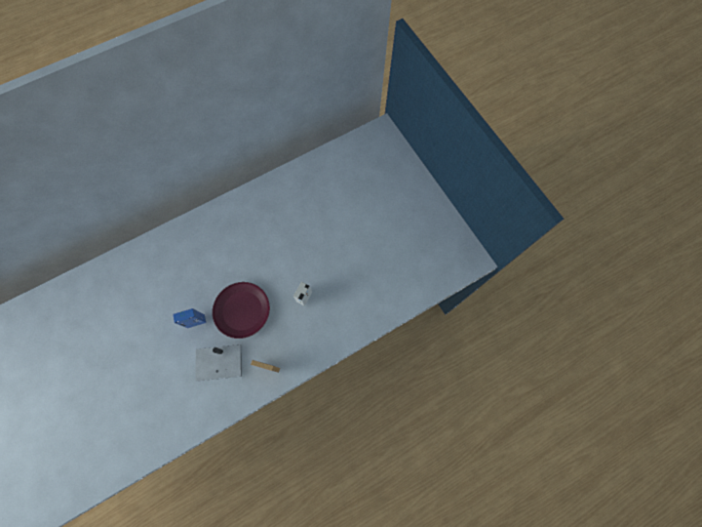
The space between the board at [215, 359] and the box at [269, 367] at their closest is 2in.
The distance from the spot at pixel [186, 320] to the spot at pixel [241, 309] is 6in.
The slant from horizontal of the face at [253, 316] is 0 deg.
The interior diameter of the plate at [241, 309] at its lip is 6in.
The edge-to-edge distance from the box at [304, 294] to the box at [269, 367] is 7in.
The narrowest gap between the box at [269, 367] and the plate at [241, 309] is 3in.
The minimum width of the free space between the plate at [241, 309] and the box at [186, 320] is 1in.
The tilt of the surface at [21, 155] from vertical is 0 deg.
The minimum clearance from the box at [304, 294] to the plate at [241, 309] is 3in.
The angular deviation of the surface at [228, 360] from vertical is 90 deg.
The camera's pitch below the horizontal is 72 deg.
